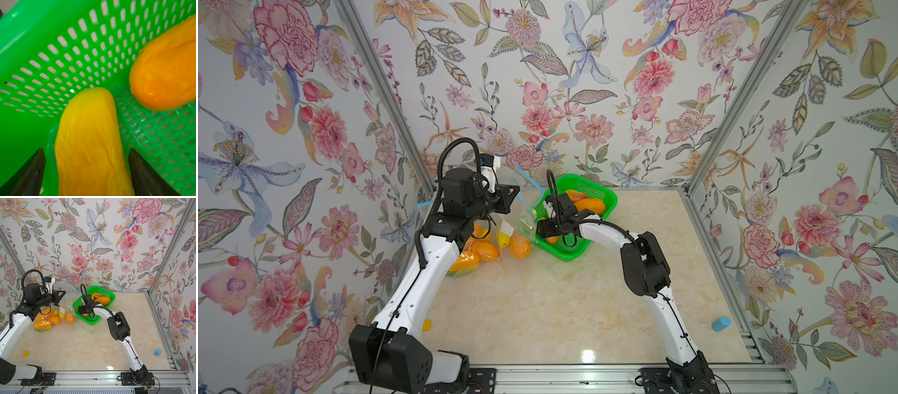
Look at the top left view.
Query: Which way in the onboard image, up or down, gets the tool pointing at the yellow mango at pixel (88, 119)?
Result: Up.
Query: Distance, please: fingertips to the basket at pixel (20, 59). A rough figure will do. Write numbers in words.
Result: Nine centimetres.
